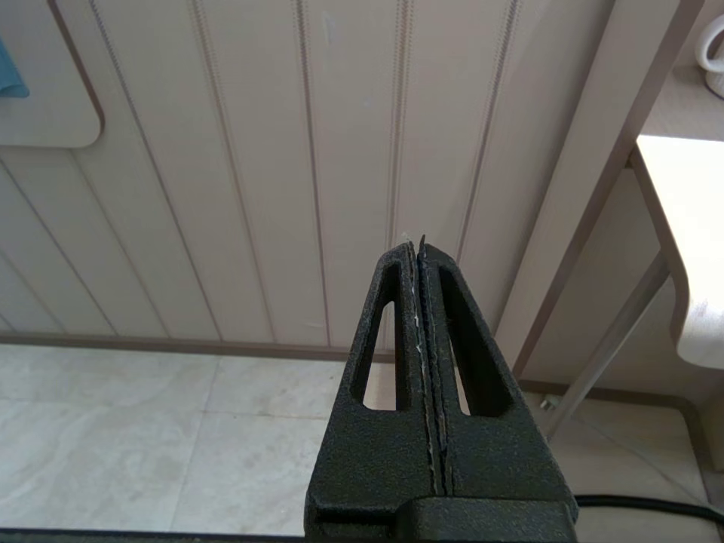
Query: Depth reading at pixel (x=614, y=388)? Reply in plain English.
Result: That's 1.051 m.
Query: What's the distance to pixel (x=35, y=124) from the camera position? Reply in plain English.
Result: The depth is 0.699 m.
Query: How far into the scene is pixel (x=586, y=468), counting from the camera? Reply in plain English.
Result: Somewhere near 0.972 m.
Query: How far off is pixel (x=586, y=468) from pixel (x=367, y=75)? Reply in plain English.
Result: I'd say 0.846 m.
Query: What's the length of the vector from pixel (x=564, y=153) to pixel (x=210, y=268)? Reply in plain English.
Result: Somewhere around 0.626 m.
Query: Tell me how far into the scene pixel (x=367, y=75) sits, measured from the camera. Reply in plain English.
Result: About 0.616 m from the camera.
